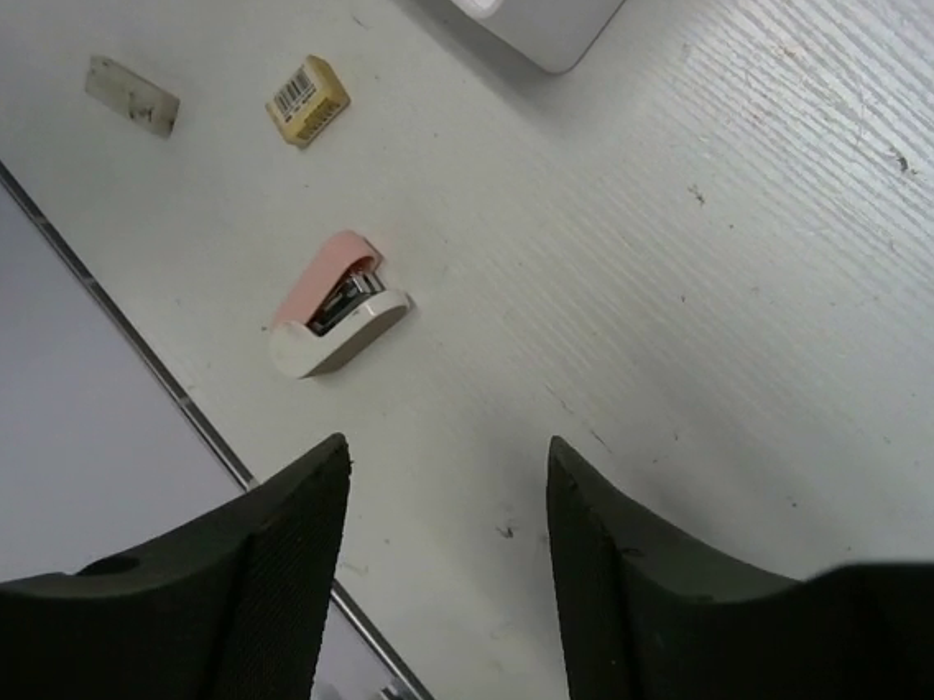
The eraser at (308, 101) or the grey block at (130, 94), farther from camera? grey block
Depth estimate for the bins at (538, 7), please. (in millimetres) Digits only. 189
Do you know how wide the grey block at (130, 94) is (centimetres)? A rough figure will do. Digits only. 2
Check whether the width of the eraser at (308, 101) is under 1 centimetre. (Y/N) N
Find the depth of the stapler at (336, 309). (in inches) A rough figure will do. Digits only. 11
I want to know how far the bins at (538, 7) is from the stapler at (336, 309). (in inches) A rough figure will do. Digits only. 6
